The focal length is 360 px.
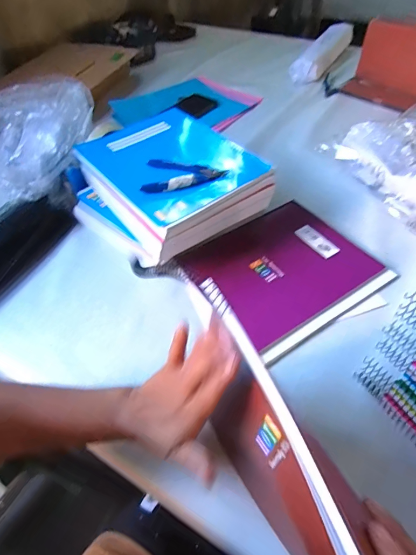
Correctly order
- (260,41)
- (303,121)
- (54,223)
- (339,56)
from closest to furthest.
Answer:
(54,223), (303,121), (339,56), (260,41)

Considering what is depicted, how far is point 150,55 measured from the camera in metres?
1.079

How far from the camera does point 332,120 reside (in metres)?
0.824

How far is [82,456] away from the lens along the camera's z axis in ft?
3.053

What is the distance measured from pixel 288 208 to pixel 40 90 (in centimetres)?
46.4

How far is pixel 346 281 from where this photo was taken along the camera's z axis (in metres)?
0.515

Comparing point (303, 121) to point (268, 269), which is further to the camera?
point (303, 121)

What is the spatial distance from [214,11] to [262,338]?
1.751 m

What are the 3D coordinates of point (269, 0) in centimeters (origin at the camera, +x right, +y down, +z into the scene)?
(34.0, -154.3, 200.8)

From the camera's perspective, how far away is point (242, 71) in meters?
1.037

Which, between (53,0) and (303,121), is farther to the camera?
(53,0)

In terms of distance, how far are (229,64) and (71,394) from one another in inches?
41.86

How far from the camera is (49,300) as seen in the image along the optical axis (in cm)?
53.5

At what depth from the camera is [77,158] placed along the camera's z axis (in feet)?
1.899

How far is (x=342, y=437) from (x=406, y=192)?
0.416 m

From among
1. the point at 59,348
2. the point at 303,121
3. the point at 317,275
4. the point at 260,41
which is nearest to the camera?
the point at 59,348

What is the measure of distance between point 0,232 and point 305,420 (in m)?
0.530

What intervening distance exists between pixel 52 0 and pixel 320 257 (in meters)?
1.144

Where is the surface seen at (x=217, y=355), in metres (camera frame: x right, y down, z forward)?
(0.008, 0.062, 0.284)

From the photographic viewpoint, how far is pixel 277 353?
452 millimetres

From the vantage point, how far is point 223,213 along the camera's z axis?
500 millimetres

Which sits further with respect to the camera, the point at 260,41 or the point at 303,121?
the point at 260,41

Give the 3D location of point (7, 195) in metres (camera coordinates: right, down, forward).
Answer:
(-0.364, -0.148, 0.655)
